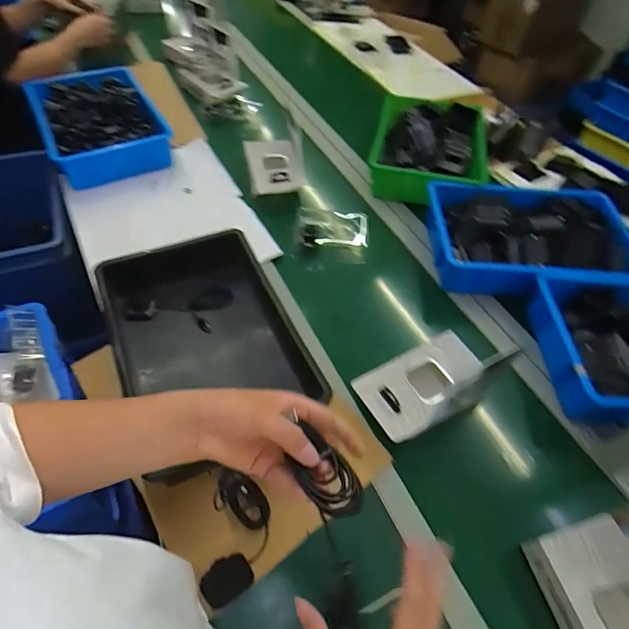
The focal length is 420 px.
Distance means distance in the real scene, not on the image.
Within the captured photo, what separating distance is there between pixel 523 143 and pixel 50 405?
1.30 meters

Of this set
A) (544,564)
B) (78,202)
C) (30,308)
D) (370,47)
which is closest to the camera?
(544,564)

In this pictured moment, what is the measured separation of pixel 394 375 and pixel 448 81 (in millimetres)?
1472

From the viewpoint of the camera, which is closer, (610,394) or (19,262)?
(610,394)

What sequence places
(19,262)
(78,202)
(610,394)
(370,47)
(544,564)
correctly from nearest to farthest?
(544,564), (610,394), (19,262), (78,202), (370,47)

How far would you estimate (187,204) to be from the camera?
1.00 metres

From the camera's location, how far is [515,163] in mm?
1221

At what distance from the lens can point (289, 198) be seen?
105.5cm

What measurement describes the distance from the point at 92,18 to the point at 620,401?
1.80 meters

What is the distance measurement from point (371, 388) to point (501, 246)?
18.39 inches

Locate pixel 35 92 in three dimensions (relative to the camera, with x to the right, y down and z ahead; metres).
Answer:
(-0.746, -0.592, 1.115)

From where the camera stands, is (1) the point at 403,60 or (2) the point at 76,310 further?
(1) the point at 403,60

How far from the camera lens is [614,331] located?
777mm

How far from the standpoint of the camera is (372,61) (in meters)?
1.61

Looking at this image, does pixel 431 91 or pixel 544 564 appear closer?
pixel 544 564

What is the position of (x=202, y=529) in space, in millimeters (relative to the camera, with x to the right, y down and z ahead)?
(-153, 294, 571)

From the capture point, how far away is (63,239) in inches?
38.16

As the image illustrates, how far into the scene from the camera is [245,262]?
0.84m

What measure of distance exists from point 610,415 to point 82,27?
1.80 meters

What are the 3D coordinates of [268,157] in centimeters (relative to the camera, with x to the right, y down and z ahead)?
(-12.0, -40.7, 108.3)

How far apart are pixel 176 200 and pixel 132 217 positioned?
114mm

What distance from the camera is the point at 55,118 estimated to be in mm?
1093

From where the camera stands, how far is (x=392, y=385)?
671 mm
